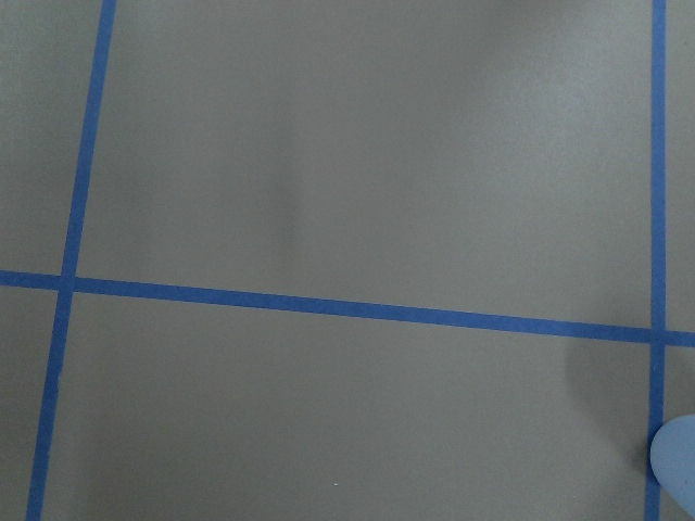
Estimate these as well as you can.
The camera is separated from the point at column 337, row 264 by 34.2 cm.
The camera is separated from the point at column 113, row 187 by 34.6 cm.
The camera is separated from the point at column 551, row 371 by 33.6 cm.
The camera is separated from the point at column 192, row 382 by 33.4 cm.
